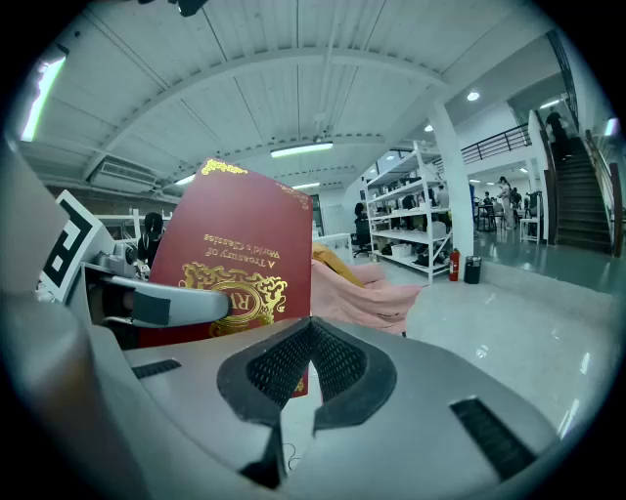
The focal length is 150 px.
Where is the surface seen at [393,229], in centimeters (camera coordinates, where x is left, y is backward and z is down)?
(-172.1, -292.3, -38.4)

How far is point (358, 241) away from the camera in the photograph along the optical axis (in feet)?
11.126

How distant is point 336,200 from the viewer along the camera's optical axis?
14.063 feet

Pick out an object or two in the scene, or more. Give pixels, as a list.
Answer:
- red cover (235,264)

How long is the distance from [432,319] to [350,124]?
275.8 cm

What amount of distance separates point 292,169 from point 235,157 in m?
1.469

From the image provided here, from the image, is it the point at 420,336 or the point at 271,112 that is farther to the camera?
the point at 271,112

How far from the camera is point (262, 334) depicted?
0.256 ft

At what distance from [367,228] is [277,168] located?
8.399 feet

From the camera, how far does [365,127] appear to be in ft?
6.479

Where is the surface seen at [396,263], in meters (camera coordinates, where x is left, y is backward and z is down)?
(-1.463, -2.384, 0.288)

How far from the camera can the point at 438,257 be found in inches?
63.44

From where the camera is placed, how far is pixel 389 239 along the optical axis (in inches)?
101.32

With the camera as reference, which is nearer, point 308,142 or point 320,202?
point 308,142

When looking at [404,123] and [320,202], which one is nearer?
[404,123]

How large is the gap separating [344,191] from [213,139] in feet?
11.635

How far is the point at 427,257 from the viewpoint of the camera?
160.2 centimetres

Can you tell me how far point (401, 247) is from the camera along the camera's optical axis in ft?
7.098
